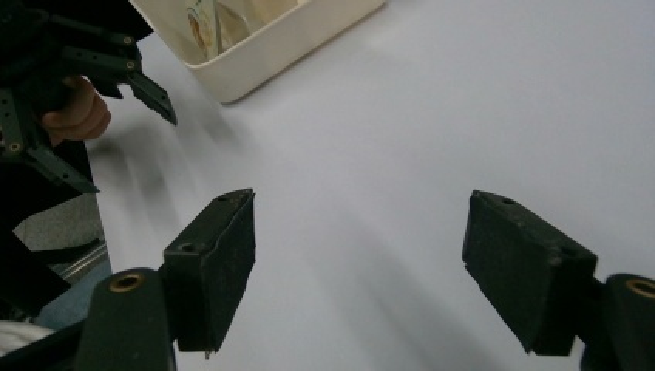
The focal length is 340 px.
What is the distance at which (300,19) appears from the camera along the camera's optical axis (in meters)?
0.304

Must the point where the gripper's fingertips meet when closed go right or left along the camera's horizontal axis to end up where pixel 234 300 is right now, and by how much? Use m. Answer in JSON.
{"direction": "left", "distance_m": 0.032}

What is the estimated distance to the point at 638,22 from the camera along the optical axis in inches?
9.14

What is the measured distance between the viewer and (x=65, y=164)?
0.212 m

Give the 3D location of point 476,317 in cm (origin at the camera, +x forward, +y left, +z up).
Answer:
(15.6, -7.0, -6.2)

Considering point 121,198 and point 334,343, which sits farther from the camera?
point 121,198

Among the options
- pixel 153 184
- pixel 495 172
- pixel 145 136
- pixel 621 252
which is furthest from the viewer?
pixel 145 136

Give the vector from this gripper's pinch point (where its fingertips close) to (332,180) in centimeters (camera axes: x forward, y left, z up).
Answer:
(12.1, 0.5, 1.0)

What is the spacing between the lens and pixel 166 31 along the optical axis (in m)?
0.365

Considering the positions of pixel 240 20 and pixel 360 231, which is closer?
pixel 360 231

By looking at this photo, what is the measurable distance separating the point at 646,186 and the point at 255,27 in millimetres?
399

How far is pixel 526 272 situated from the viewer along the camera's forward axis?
0.074 m

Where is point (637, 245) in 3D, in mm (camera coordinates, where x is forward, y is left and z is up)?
(153, -142, -27)

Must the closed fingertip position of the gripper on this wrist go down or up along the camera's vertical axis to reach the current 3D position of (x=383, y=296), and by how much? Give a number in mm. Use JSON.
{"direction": "down", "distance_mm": 51}

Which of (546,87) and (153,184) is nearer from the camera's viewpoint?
(546,87)

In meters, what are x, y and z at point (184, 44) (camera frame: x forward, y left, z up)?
(0.386, 0.164, 0.163)

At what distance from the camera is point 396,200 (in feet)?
0.681

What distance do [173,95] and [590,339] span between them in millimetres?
410

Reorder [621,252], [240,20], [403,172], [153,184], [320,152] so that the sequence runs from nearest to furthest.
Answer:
[621,252], [403,172], [320,152], [153,184], [240,20]

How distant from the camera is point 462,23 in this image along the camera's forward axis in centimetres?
29.4

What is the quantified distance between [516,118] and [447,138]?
4.5 centimetres

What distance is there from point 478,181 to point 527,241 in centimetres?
13.3

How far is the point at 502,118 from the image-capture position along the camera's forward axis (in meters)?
0.220

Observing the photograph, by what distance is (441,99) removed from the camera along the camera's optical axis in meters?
0.247

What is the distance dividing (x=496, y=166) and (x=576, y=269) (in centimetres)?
14.7

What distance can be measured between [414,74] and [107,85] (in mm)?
243

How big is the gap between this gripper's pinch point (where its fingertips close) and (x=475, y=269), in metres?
0.041
